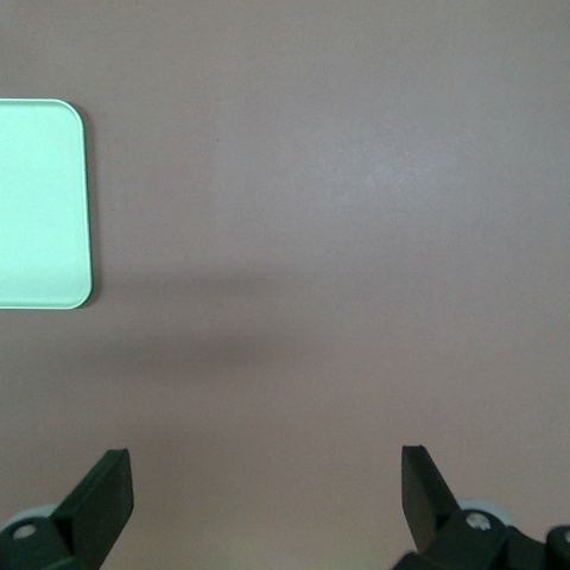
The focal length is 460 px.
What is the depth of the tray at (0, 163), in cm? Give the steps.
Real size ≈ 26.9 cm
Opposite edges: (2, 99), (2, 308)
Apparent size = 308 - 99 = 209 px
Depth = focal length × real size / apparent size = 460 × 26.9 / 209 = 59.2 cm
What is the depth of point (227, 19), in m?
0.557
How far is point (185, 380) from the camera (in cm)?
62.8
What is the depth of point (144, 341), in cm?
62.0
